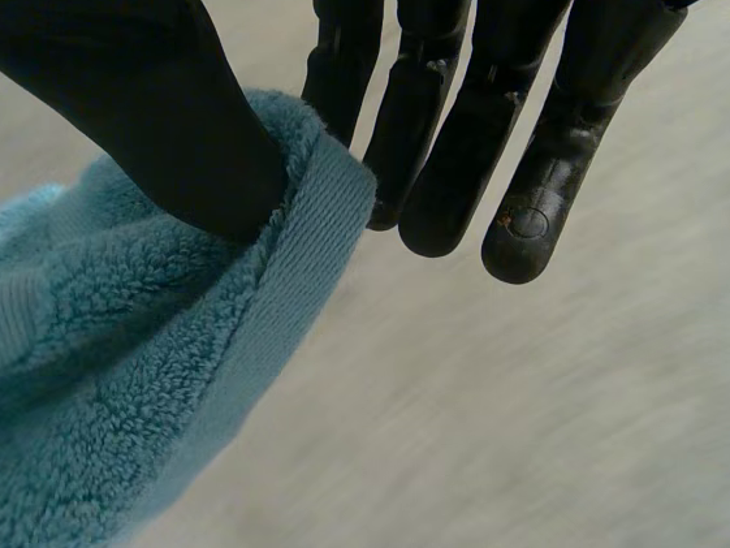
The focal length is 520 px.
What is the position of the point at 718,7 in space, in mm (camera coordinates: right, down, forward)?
(414, -312, 596)

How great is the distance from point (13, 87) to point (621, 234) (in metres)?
0.748

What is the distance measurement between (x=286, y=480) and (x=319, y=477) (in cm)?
3.6

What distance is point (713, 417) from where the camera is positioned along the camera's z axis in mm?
559

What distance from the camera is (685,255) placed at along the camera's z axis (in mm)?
575

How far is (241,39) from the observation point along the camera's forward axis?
0.613 meters

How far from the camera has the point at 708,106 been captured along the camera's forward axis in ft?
1.929

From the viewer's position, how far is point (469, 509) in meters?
0.558

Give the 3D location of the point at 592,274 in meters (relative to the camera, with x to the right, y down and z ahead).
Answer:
(0.255, 0.000, 0.577)

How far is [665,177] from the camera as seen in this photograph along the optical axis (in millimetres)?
583

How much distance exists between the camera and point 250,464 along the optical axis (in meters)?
0.569

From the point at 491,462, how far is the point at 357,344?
0.638ft

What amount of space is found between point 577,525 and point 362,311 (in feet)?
1.068

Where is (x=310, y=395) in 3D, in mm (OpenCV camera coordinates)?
(-61, 135, 574)

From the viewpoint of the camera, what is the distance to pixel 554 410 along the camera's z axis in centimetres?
56.5

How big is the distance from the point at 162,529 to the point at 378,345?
31.5 centimetres

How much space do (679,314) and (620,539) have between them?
9.92 inches

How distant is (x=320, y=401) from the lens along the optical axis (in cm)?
57.3
